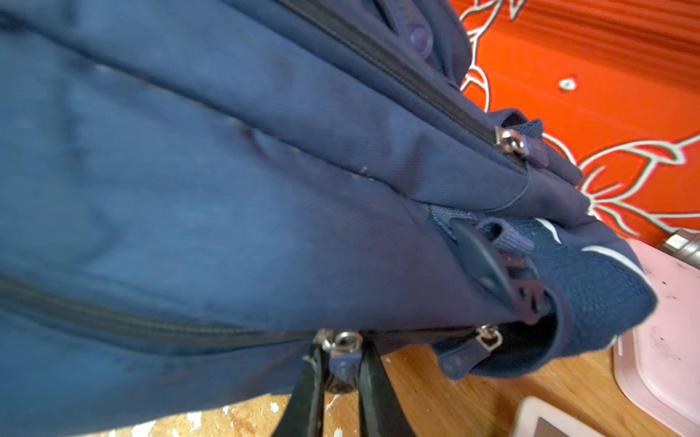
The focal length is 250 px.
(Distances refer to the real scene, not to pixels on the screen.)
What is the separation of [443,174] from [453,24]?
7.2cm

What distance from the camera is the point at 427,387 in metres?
0.210

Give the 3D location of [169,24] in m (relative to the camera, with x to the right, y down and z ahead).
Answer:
(-0.039, -0.040, 0.056)

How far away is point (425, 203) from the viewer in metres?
0.098

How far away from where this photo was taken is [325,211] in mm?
67

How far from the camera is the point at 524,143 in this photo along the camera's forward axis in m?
0.118

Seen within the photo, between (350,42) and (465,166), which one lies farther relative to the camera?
(465,166)

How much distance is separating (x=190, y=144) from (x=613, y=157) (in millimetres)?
535

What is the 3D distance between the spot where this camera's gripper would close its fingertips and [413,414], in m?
0.157

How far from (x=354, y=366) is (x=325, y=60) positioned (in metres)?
0.087

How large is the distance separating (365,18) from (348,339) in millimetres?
93

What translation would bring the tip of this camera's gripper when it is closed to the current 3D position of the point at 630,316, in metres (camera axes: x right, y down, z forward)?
(0.138, -0.003, 0.021)

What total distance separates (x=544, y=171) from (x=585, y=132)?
0.363 metres

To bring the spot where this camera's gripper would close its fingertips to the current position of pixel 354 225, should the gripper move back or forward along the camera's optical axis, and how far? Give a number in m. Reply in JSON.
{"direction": "back", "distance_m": 0.024}

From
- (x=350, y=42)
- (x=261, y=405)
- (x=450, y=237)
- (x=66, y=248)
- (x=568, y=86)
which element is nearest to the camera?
(x=66, y=248)

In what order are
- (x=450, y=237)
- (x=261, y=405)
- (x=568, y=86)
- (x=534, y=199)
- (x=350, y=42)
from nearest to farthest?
(x=350, y=42)
(x=450, y=237)
(x=534, y=199)
(x=261, y=405)
(x=568, y=86)

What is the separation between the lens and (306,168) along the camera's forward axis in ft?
0.224

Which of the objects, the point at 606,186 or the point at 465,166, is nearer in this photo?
the point at 465,166

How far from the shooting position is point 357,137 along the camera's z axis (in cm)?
7.5

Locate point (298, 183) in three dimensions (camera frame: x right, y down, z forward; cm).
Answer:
(-1.1, -0.7, 6.5)

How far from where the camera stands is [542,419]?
0.583ft

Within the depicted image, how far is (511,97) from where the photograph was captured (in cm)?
42.3

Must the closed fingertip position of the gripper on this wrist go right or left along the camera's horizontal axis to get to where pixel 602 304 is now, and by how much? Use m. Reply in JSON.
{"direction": "right", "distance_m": 0.117}

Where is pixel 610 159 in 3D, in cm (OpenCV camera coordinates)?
(40.0, -7.0, 36.4)

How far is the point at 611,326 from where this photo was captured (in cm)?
11.0

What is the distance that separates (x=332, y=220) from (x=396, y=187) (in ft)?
0.109

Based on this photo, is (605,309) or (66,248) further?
(605,309)
